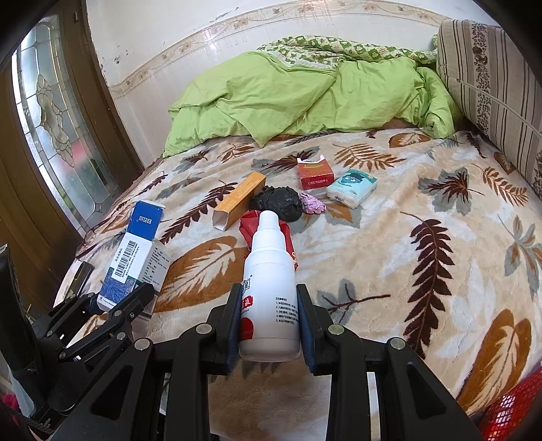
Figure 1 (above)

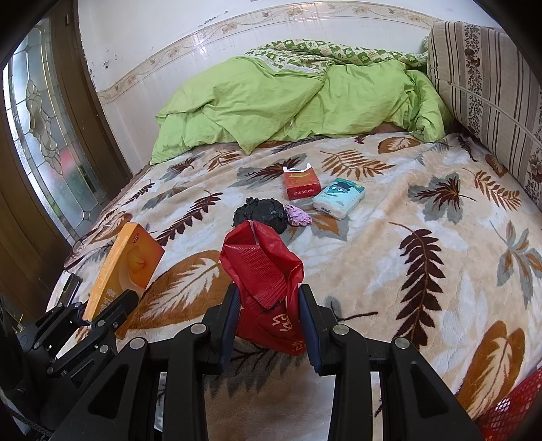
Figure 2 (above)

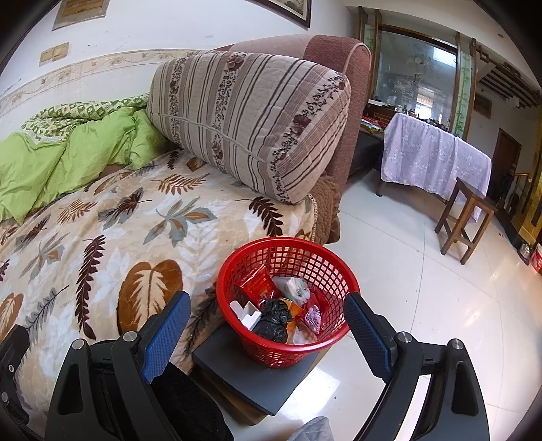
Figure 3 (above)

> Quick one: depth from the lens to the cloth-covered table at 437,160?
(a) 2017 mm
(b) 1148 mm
(b)
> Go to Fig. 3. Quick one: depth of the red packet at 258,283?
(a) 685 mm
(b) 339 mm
(b)
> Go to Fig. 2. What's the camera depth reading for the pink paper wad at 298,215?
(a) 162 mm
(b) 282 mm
(b)
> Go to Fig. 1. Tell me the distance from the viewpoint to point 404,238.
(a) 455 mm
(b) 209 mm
(b)
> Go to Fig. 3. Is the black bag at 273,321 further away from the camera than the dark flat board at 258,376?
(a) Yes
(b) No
(b)
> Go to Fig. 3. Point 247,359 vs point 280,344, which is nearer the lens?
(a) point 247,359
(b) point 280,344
(b)
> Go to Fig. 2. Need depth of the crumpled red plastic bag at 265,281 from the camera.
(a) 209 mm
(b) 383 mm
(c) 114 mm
(c)
